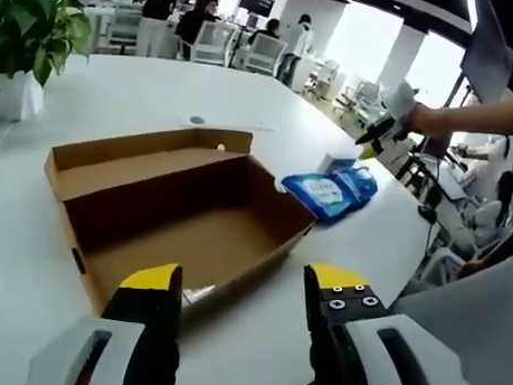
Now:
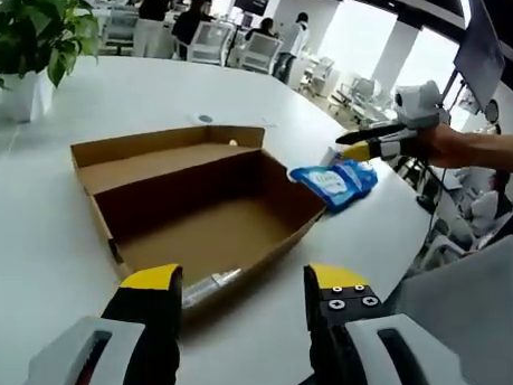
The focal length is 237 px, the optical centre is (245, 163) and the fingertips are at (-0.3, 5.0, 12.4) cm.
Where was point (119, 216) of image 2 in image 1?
[90, 224]
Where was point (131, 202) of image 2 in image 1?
[104, 209]
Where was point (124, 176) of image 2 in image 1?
[100, 181]
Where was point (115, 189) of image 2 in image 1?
[87, 196]
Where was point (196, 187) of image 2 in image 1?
[175, 195]
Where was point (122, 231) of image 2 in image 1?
[95, 239]
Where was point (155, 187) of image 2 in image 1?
[132, 194]
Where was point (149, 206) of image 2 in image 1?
[123, 214]
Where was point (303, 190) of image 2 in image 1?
[292, 201]
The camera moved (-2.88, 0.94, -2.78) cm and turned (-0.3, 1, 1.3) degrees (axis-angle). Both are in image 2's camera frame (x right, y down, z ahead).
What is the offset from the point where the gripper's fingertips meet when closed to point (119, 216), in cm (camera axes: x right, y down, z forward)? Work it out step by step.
In image 1: (90, 224)
Lens distortion: too large to triangulate
Depth ~ 25.8 cm
Right of the camera ~ -15.7 cm
Down from the camera ~ 6.6 cm
Offset = (right, down, depth) - fingertips = (-15.7, 6.6, 25.8) - (-0.3, 5.0, 12.4) = (-15.4, 1.6, 13.4) cm
Between the fingers? no
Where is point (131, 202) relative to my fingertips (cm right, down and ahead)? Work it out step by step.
In image 1: (104, 209)
Lens distortion: too large to triangulate
Depth ~ 26.4 cm
Right of the camera ~ -14.0 cm
Down from the camera ~ 4.7 cm
Offset = (right, down, depth) - fingertips = (-14.0, 4.7, 26.4) - (-0.3, 5.0, 12.4) = (-13.7, -0.3, 14.0) cm
Between the fingers? no
